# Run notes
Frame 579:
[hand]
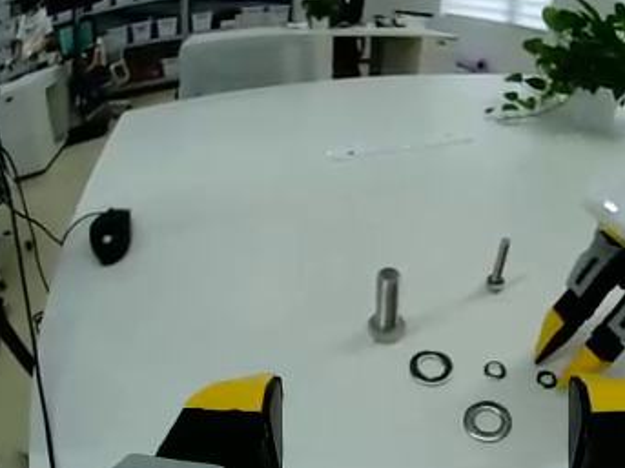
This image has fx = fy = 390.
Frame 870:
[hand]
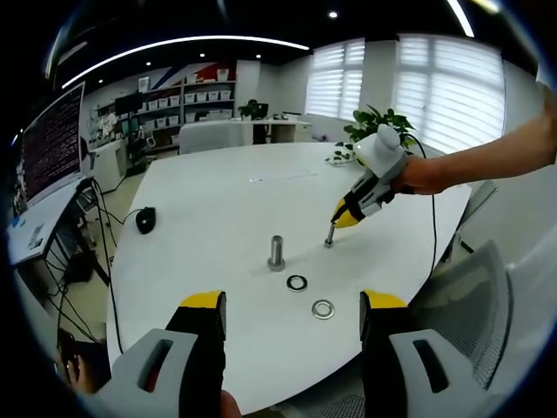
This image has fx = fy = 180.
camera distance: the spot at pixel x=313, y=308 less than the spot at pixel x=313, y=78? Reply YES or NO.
YES
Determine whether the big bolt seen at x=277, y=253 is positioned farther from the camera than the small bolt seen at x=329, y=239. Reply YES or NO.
NO
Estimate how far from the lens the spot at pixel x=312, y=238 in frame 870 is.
41.5 centimetres or so.
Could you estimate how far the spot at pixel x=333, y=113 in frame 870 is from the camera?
It's about 309.1 centimetres away.
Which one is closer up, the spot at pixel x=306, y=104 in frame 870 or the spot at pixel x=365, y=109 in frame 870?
Closer: the spot at pixel x=365, y=109 in frame 870
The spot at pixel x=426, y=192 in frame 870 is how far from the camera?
About 25.0 centimetres from the camera.
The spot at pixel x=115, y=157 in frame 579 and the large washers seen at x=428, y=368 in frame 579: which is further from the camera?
I think the spot at pixel x=115, y=157 in frame 579.
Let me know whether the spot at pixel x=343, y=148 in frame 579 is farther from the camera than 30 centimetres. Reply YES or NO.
YES
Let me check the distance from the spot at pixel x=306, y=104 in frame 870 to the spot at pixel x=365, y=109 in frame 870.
They're about 165.1 centimetres apart.
